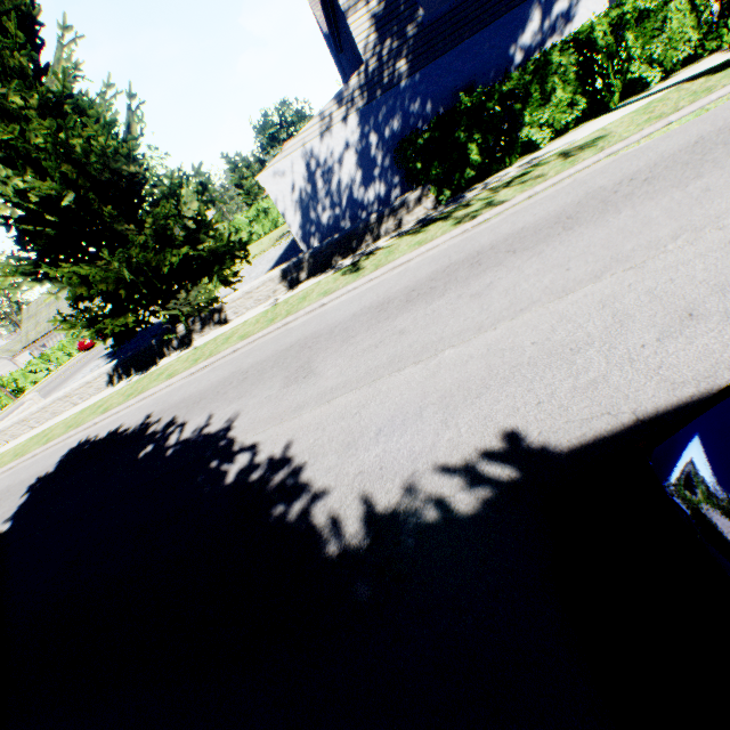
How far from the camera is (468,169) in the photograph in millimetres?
10312

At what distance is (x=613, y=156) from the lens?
24.3 feet

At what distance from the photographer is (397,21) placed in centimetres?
1128

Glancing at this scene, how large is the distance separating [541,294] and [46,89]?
41.9 feet

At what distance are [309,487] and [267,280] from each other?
30.1ft

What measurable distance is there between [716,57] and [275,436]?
13.5 metres

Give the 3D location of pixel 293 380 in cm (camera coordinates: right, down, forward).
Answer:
(-126, 27, 644)

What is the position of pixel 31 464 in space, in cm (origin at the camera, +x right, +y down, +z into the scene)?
(-1008, 302, 1103)

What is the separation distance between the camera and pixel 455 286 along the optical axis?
6191 mm

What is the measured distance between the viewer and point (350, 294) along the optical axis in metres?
8.75

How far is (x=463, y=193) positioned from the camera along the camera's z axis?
10672mm

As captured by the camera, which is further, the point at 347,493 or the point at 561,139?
the point at 561,139

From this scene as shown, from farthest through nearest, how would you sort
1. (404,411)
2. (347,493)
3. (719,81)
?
(719,81)
(404,411)
(347,493)

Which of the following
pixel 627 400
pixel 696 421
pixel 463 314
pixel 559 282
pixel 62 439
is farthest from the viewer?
pixel 62 439

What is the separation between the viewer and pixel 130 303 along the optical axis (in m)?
11.4

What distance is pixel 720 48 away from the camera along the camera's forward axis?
31.9 feet

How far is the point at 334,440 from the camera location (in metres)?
4.45

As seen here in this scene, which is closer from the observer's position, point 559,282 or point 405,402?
point 405,402

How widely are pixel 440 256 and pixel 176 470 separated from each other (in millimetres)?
6452

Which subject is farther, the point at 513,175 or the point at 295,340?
the point at 513,175

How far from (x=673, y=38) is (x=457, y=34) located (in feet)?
19.0

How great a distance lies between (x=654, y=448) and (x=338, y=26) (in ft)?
66.1

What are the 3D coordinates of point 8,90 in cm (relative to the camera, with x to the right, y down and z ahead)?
(-859, -661, 880)
